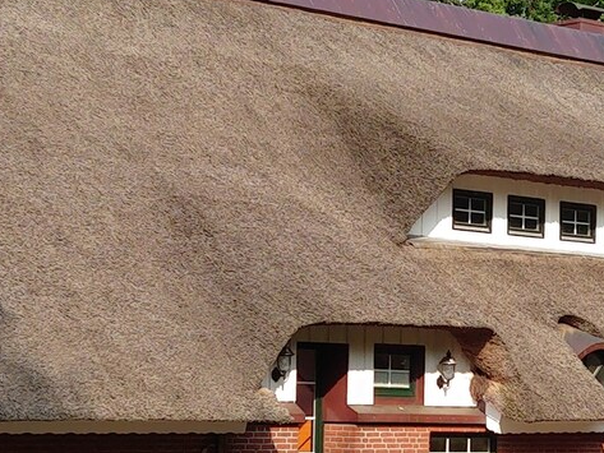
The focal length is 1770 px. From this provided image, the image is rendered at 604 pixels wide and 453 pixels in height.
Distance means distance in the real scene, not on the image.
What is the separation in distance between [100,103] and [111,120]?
48 cm

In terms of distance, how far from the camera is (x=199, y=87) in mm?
27209

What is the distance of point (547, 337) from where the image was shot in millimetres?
25176

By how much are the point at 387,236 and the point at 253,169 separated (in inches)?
84.9

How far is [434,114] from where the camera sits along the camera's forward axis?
94.1 feet

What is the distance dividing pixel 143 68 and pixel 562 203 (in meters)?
7.17

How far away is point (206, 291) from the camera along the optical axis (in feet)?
72.6

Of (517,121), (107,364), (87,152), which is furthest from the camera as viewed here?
(517,121)

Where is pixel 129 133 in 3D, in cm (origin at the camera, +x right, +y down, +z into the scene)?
(-240, -130, 2508)

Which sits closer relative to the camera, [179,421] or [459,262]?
[179,421]

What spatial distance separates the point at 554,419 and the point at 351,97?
23.7 feet

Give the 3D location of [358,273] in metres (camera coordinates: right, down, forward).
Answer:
(0.75, 0.63, 23.64)

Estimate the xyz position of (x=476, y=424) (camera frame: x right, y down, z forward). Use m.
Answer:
(2.48, 2.81, 24.92)

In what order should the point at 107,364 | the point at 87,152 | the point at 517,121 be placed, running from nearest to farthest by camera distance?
the point at 107,364
the point at 87,152
the point at 517,121

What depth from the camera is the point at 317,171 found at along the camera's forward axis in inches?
1039

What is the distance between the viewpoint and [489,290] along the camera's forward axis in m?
25.7

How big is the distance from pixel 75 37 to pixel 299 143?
148 inches

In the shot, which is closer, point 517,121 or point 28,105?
point 28,105

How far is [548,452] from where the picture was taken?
84.9 ft

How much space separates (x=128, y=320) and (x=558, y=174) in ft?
29.9

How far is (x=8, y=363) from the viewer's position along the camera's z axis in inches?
773

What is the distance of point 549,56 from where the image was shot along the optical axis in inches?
1413

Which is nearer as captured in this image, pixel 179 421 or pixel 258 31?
pixel 179 421
